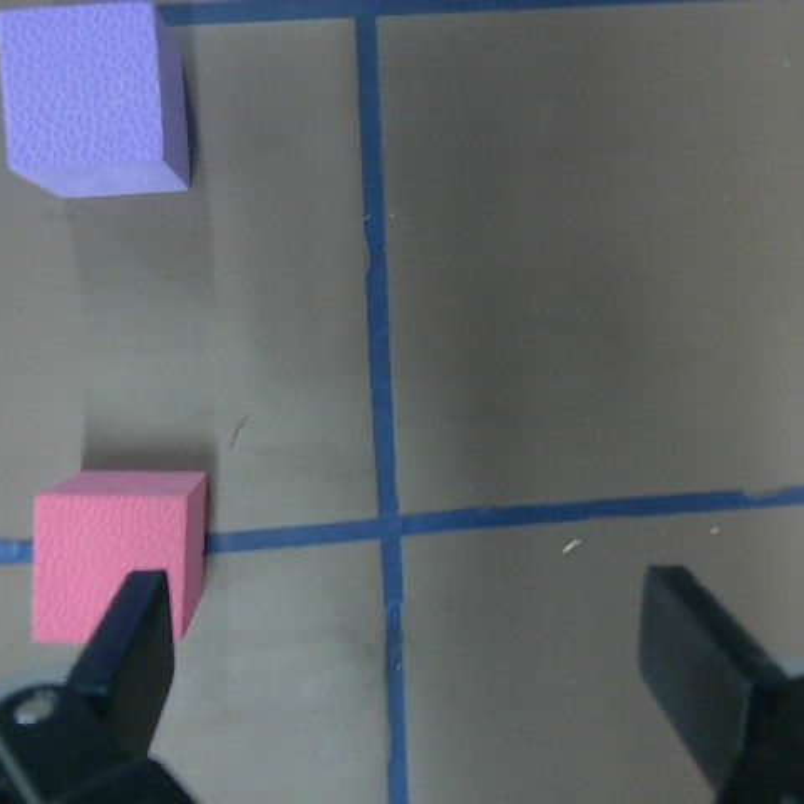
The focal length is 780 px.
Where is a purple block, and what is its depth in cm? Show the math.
Location: (91, 74)
Edge pixels: (4, 106), (183, 94)
Apparent span = √((183 − 4)² + (106 − 94)²) = 179 px
True span ≈ 7.3 cm
Distance from the camera = focal length × true span / apparent span = 780 × 7.3 / 179 = 31.8 cm
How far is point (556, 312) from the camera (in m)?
0.37
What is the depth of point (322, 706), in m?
0.36
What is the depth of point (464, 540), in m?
0.37
